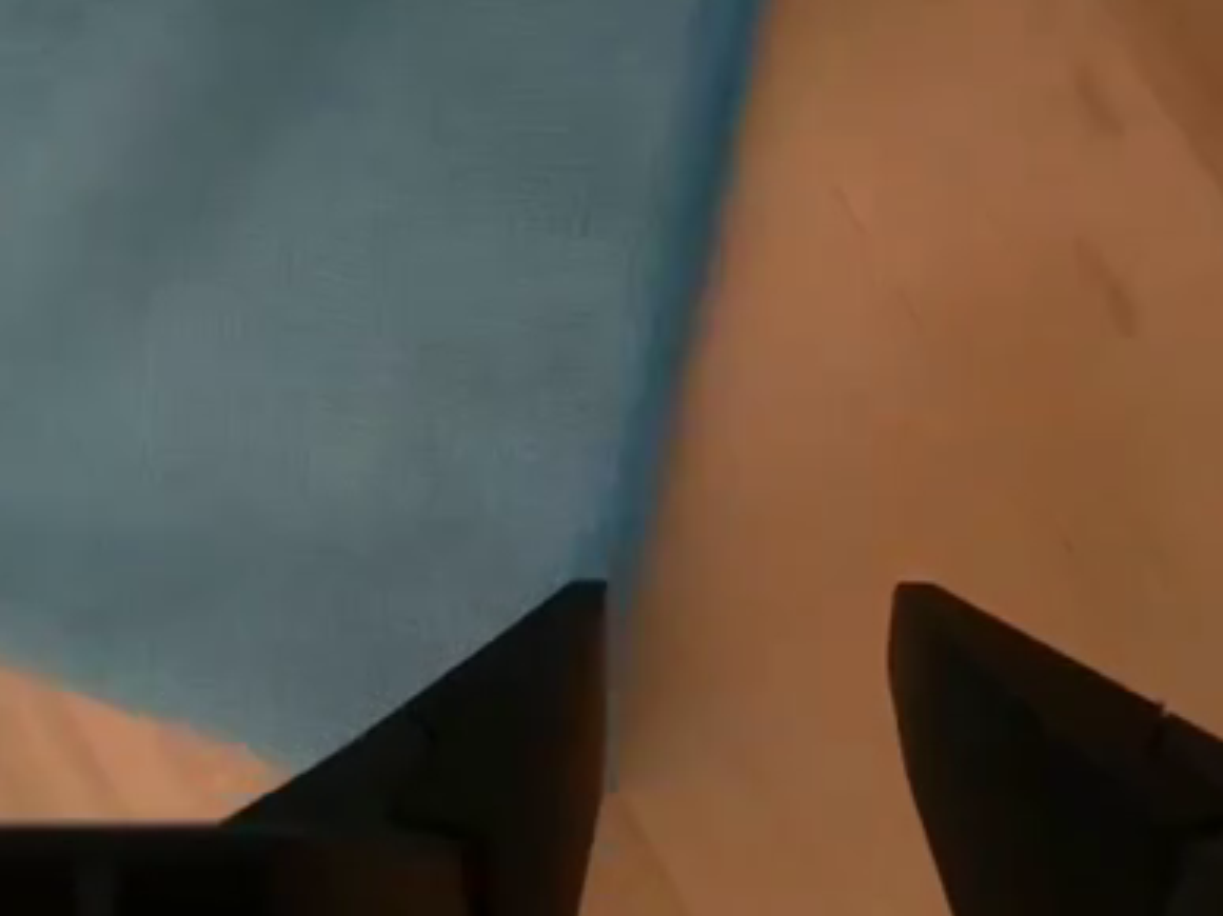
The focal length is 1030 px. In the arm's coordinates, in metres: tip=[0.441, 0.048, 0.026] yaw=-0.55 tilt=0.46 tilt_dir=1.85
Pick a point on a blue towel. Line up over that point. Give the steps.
Blue towel: pixel (188, 181)
Where the gripper would land: (828, 594)
Error right in the picture ≈ -0.098 m
Error up in the picture ≈ 0.060 m
Picture right, in the arm's axes = (cos(yaw), sin(yaw)) = (cos(-0.55), sin(-0.55)) = (0.853, -0.523)
Picture up, in the arm's axes = (-sin(yaw), cos(yaw)) = (0.523, 0.853)
Move = error right × picture right + error up × picture up = -0.098 × (0.853, -0.523) + 0.060 × (0.523, 0.853) = (-0.052, 0.102) m
New position = tip + move = (0.441, 0.048) + (-0.052, 0.102) = (0.389, 0.150) m
Length of the move = √((-0.052)² + 0.102²) = 0.114 m
Lined up already (within 0.02 m)? 0.114 ≥ 0.02, so no
